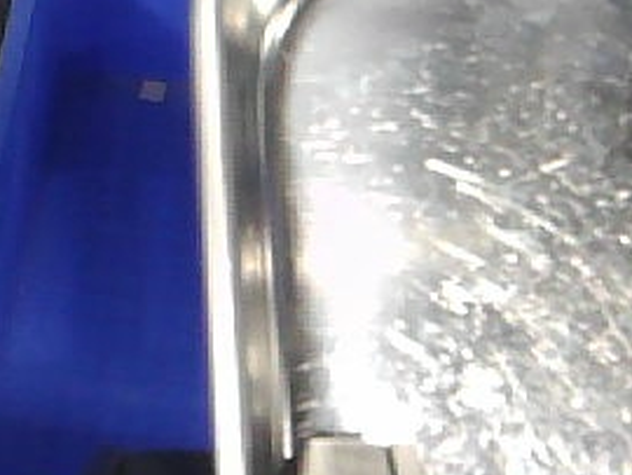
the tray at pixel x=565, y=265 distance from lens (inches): 5.8
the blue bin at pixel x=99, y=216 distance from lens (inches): 32.8
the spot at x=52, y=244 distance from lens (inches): 32.0
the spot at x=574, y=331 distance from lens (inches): 5.7
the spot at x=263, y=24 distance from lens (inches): 5.9
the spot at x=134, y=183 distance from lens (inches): 33.7
